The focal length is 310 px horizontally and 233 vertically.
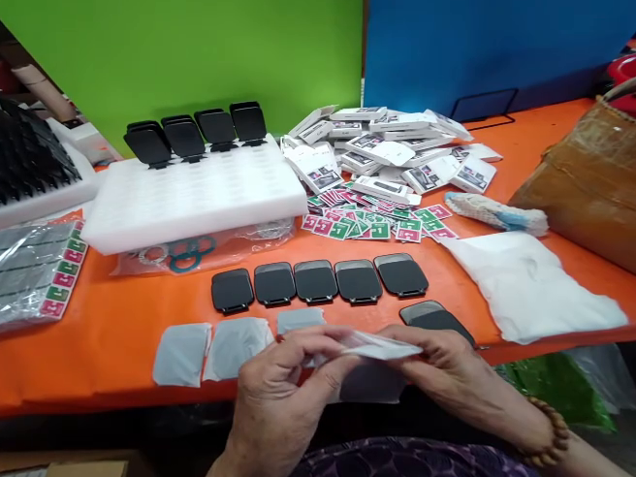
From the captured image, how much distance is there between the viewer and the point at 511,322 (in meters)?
0.393

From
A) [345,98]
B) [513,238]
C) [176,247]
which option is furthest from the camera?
[345,98]

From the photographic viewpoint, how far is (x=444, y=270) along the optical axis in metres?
0.470

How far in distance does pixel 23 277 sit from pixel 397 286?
580 millimetres

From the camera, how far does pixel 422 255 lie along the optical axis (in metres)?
0.490

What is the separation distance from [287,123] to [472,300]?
0.551m

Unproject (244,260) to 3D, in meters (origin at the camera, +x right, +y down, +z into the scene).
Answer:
(-0.122, 0.046, 0.504)

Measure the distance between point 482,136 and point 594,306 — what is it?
73.3 centimetres

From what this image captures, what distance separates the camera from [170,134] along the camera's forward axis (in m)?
0.521

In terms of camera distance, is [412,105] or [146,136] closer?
[146,136]

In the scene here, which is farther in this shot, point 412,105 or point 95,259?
point 412,105

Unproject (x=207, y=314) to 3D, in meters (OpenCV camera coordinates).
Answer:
(-0.158, 0.141, 0.444)

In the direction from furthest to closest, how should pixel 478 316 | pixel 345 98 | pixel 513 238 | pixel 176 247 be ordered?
1. pixel 345 98
2. pixel 176 247
3. pixel 513 238
4. pixel 478 316

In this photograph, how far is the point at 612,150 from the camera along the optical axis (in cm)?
35.1

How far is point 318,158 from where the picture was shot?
0.553 meters

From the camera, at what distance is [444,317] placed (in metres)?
0.419

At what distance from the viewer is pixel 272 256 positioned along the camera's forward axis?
1.659 ft

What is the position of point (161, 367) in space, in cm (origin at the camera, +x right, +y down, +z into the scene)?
(-19.4, 20.9, 39.0)

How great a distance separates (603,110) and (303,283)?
17.54 inches

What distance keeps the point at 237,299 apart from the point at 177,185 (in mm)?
276

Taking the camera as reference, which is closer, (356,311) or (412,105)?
(356,311)

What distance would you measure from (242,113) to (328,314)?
1.590ft

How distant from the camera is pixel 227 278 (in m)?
0.480
